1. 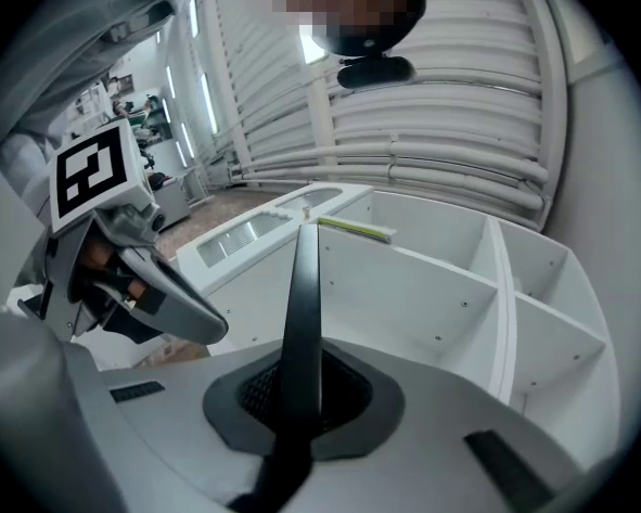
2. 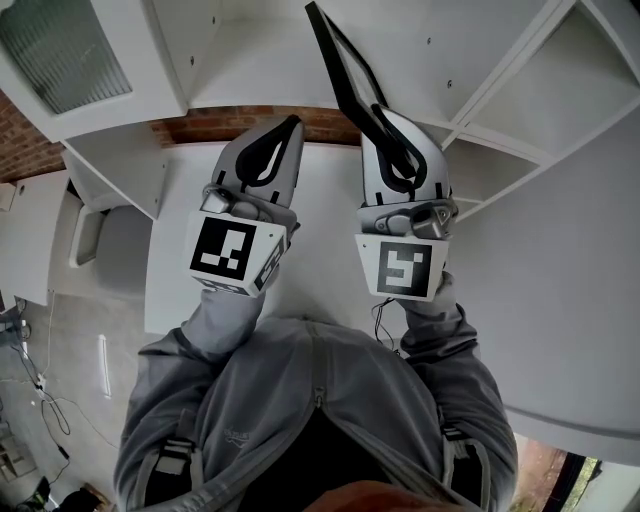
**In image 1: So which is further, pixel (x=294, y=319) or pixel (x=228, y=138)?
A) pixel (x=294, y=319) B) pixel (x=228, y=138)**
B

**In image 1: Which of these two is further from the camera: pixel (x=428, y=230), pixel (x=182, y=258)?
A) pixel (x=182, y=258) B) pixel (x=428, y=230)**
B

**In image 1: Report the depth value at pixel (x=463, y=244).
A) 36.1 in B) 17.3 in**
B

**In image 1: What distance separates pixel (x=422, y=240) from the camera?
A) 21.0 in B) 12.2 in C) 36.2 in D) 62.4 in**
A

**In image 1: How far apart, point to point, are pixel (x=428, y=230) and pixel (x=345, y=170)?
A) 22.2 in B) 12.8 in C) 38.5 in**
C

